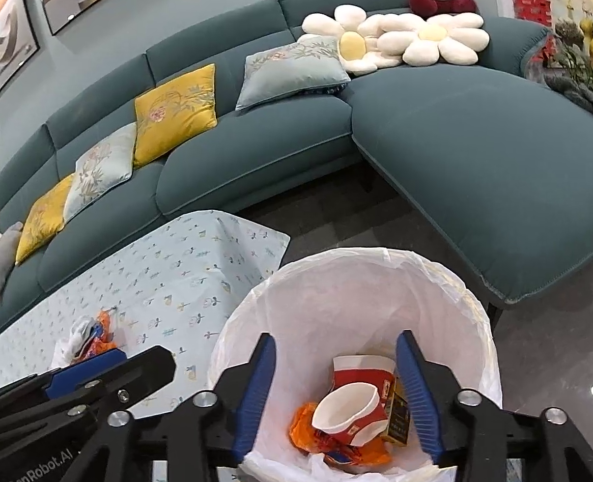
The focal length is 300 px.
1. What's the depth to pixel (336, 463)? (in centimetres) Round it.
31 centimetres
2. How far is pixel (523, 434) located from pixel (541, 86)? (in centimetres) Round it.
109 centimetres
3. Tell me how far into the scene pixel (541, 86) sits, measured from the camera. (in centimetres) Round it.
65 centimetres
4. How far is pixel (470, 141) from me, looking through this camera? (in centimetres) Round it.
52 centimetres
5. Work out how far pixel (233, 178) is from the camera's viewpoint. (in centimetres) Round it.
94 centimetres
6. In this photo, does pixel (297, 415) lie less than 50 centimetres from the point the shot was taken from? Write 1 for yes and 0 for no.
1
